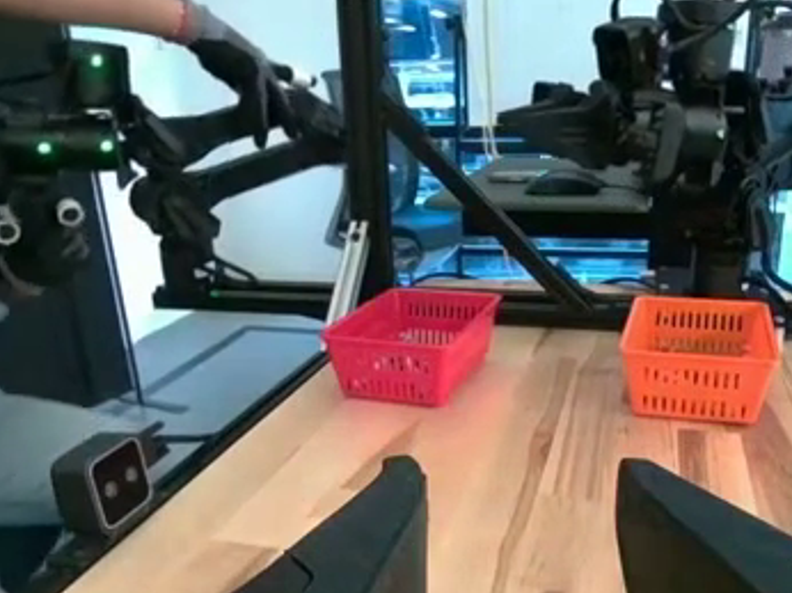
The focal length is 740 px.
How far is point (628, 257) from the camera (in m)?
1.202
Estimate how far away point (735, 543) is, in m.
0.076
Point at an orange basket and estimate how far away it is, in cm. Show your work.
Location: (680, 365)
Endpoints: (622, 356), (776, 363)
Size in the image = sqrt((776 - 622)^2 + (363 - 356)^2) = 154 px
Physical size: about 10.6 cm
Depth = focal length * physical size / size in the image = 740 * 10.6 / 154 = 50.9 cm
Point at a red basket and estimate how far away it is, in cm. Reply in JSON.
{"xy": [431, 317], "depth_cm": 71.3}
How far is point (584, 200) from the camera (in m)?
1.184
